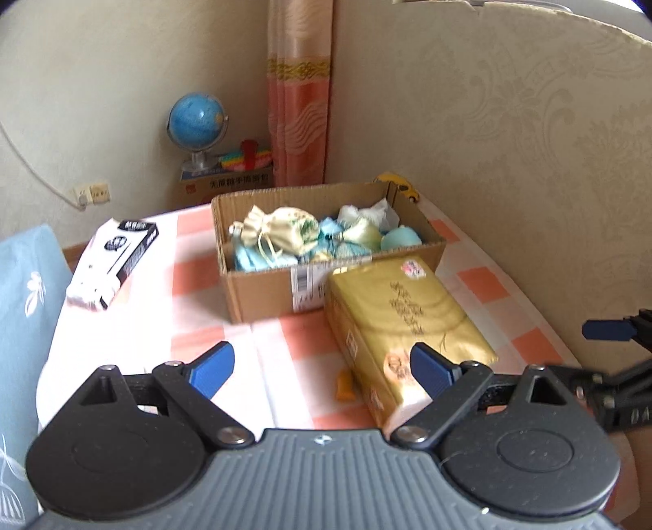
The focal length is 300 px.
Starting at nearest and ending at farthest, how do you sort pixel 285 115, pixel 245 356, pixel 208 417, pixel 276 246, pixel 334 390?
pixel 208 417 → pixel 334 390 → pixel 245 356 → pixel 276 246 → pixel 285 115

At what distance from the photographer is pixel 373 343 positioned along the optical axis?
0.680 ft

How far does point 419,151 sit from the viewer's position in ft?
1.639

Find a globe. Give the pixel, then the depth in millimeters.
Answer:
[198, 130], 872 millimeters

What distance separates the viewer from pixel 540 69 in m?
0.226

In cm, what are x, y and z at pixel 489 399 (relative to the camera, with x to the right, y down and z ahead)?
(5.4, 4.1, 8.2)

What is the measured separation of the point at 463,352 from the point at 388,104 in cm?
53.3

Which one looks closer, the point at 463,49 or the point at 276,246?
the point at 276,246

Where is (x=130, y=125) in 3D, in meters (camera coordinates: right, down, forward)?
(-0.748, -0.579, 0.903)

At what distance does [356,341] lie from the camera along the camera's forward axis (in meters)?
0.225

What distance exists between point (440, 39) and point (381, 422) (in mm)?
530

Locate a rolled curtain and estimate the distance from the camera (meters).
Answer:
[299,93], 0.722 meters

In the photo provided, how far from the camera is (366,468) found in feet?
0.165

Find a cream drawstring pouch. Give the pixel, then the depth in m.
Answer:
[281, 230], 0.288 m

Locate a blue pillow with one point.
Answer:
(24, 293)

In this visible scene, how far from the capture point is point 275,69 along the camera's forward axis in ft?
2.348

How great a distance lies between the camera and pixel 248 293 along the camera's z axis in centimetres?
25.7

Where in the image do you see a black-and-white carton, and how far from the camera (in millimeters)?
(110, 261), 317 millimeters

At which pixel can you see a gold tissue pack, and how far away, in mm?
[399, 318], 223 mm

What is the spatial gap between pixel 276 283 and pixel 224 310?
0.079 meters

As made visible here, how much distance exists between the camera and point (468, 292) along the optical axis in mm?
333

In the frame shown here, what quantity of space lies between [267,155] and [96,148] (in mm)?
727
